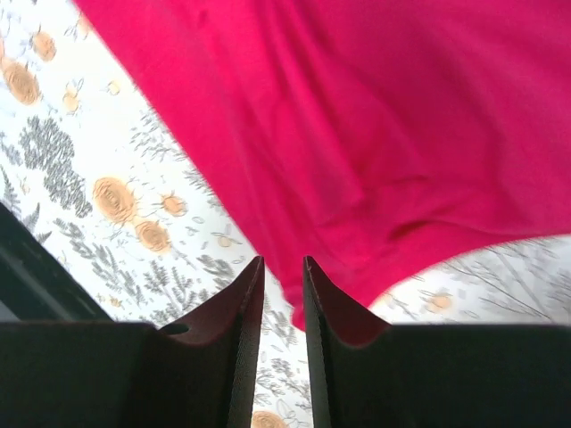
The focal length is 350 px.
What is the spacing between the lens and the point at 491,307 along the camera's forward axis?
0.755 feet

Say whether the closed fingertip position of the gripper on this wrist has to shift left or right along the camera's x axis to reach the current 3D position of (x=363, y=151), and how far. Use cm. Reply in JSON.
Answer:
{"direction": "right", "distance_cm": 4.4}

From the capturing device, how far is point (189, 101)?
0.739 feet

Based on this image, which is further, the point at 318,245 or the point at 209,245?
the point at 209,245

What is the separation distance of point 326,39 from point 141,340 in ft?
0.612

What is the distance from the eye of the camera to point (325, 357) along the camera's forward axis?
0.225 feet

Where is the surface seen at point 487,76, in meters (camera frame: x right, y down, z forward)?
(0.102, -0.071, 0.175)

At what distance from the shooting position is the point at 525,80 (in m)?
0.172

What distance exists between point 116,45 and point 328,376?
243 millimetres

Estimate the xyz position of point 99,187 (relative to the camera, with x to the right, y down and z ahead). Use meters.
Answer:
(-0.150, -0.024, 0.279)

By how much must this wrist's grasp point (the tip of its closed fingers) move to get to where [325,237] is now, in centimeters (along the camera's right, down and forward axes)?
(2.5, -0.7, 6.5)

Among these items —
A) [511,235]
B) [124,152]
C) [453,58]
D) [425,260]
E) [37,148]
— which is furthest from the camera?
[37,148]

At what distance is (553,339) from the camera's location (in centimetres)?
3.3

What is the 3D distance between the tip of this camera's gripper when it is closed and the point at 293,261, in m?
0.095

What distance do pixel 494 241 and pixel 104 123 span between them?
27.2 centimetres

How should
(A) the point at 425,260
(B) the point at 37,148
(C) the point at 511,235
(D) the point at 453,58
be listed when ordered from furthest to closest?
(B) the point at 37,148, (A) the point at 425,260, (C) the point at 511,235, (D) the point at 453,58

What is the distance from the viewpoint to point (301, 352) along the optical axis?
0.964 ft

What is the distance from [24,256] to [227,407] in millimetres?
370

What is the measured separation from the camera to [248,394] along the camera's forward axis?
0.097 m

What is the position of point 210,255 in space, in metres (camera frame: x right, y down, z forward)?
(-0.060, 0.030, 0.277)

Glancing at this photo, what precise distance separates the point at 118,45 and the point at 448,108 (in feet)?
0.672

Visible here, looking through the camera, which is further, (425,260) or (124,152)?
(124,152)

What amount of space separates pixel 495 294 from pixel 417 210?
8.4 centimetres

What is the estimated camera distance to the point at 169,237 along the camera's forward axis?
0.923 ft

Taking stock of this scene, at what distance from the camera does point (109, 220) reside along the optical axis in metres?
0.291

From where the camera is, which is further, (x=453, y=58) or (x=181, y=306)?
(x=181, y=306)

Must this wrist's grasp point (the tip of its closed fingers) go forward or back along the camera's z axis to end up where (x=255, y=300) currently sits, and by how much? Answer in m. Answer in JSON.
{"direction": "back", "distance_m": 0.038}
